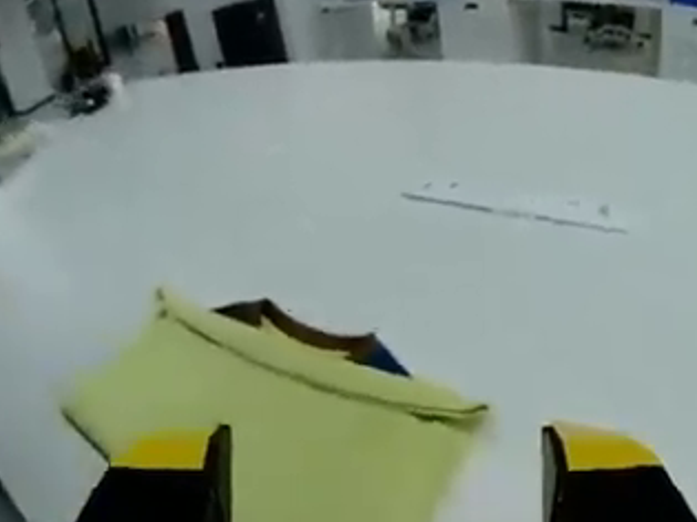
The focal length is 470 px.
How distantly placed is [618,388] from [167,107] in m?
1.306

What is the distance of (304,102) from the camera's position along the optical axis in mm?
993

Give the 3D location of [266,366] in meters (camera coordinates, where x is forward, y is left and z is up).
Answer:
(0.411, 0.074, -0.095)

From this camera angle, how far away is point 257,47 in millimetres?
2640

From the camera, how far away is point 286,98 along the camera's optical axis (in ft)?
3.452

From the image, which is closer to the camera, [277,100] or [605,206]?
[605,206]

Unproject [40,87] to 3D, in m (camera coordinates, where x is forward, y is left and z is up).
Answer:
(5.029, 4.214, 2.222)

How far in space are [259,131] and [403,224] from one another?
0.471 metres

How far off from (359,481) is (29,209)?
95.6 cm

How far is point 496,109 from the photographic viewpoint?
30.66 inches

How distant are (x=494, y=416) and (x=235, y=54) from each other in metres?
2.902

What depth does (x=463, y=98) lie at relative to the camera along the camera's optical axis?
84.5cm

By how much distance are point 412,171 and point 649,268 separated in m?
0.355

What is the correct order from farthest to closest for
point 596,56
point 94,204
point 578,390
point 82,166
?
point 596,56 > point 82,166 > point 94,204 > point 578,390

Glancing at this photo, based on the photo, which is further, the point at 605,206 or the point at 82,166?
the point at 82,166

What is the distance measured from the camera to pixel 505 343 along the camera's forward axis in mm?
384

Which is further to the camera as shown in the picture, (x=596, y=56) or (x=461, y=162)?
(x=596, y=56)

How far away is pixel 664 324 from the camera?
349mm

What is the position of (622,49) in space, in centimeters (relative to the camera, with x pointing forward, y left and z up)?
(326.5, -236.8, 181.5)

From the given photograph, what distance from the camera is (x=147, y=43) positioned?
192.11 inches

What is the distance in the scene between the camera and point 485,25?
2.115 meters

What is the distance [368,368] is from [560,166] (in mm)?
408

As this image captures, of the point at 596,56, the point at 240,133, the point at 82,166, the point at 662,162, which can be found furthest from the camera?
the point at 596,56
